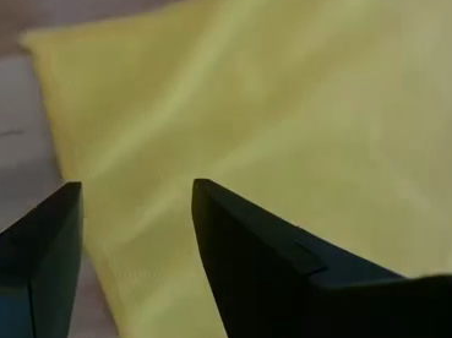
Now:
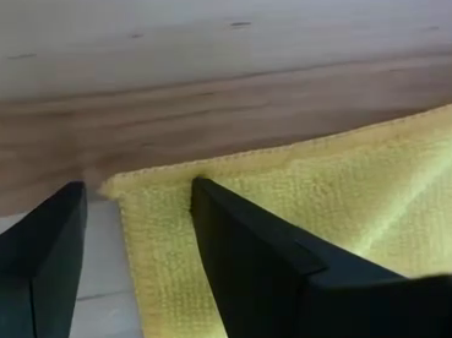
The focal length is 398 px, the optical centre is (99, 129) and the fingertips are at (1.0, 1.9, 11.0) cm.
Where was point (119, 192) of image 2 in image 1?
[29, 46]
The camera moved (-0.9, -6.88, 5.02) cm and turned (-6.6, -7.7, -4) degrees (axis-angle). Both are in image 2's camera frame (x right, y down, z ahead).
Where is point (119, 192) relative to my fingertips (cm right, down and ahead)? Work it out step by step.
In image 1: (29, 46)
Lens distortion: small
With the camera's turn undone = (29, 46) rotated by (6.6, 7.7, 4) degrees = (90, -5)
Parallax in y = -5 - 192 = -197 px
Pixels from centre = -5 - 129 = -134 px
Depth = (focal length * move down - pixels from centre * move ahead) / parallax = (398 * (-6.88) - (-134) * 5.02) / (-197) = (-2738.24 - (-672.68)) / (-197) = -2065.56 / (-197) = 10.5 cm
Right of the camera = (x - centre x) * depth / focal length = (119 - 99) * 10.5 / 398 = 0.5 cm
Down from the camera = (y - centre y) * depth / focal length = (192 - 129) * 10.5 / 398 = 1.7 cm
Offset = (right, down, depth) - fingertips = (0.5, 1.7, 10.5) - (1.0, 1.9, 11.0) = (-0.5, -0.2, -0.5) cm
Is that point where the fingertips would close? yes
